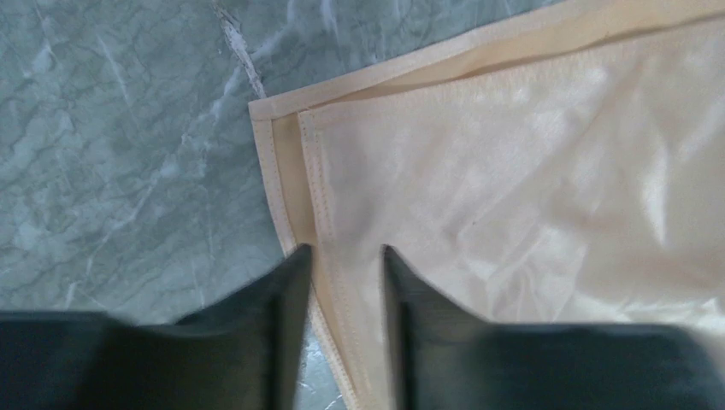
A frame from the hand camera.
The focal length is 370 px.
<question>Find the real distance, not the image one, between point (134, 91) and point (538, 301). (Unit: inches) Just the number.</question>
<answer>8.6</answer>
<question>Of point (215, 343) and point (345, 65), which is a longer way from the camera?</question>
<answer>point (345, 65)</answer>
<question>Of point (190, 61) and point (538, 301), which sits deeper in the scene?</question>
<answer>point (538, 301)</answer>
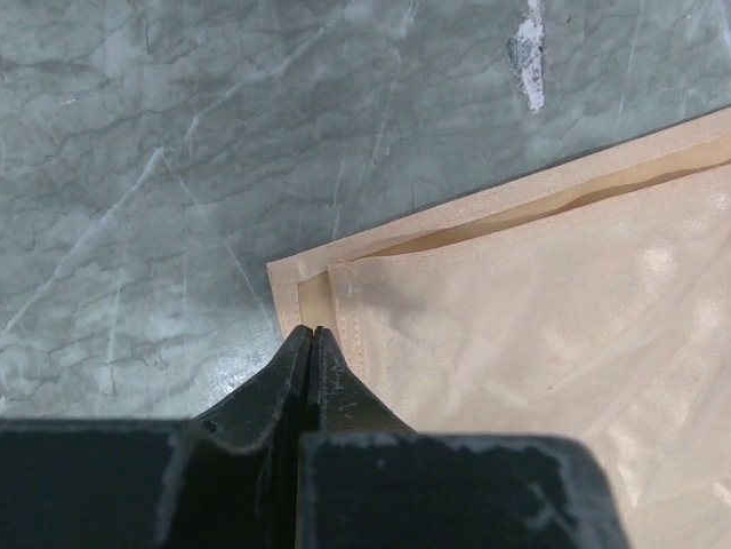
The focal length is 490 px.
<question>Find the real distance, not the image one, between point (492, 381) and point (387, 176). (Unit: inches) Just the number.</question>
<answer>3.5</answer>
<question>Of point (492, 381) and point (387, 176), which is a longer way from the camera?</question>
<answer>point (492, 381)</answer>
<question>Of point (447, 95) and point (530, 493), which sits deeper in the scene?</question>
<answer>point (447, 95)</answer>
